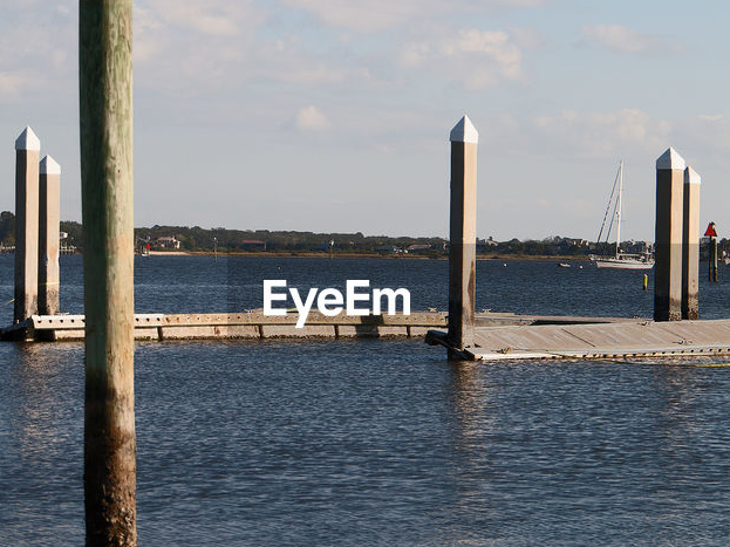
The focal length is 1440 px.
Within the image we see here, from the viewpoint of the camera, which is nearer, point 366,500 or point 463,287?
point 366,500

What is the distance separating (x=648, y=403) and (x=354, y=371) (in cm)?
944

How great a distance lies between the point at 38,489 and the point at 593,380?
17926mm

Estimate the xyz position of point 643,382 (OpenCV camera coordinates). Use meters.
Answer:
(6.53, 2.55, 33.31)

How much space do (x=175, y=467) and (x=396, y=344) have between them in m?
24.5

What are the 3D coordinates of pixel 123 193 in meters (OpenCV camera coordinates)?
(-1.95, -0.64, 11.79)

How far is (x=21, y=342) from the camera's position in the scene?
43.3 metres

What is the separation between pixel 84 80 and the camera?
38.6ft

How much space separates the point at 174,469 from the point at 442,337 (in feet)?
56.7

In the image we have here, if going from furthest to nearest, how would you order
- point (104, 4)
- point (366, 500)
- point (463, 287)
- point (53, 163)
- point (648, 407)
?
point (53, 163) → point (463, 287) → point (648, 407) → point (366, 500) → point (104, 4)

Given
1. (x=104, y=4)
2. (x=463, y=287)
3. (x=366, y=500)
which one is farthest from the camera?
(x=463, y=287)

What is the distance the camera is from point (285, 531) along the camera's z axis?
50.5 ft

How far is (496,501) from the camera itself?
57.4ft

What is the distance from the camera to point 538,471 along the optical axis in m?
20.1

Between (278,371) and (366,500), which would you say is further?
(278,371)

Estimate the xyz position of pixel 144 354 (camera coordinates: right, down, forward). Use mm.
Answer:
(-6383, 2357, 42213)

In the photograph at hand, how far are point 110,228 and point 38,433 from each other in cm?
1298

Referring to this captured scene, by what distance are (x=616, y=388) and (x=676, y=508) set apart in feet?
48.8

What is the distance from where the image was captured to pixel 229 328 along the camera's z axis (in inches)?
1768

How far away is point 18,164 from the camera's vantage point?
41.7 meters

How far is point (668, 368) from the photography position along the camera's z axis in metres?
36.7

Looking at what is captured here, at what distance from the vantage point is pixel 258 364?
38.6m

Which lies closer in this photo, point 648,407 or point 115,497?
point 115,497
